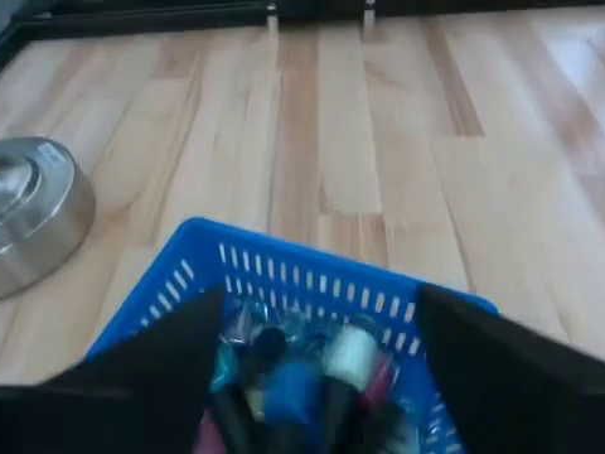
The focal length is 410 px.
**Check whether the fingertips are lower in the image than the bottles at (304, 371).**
No.

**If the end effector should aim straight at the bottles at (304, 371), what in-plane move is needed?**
0.003 m left and 0.063 m down, then it's aligned.

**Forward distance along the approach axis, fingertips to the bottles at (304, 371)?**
0.050 m from the fingertips.

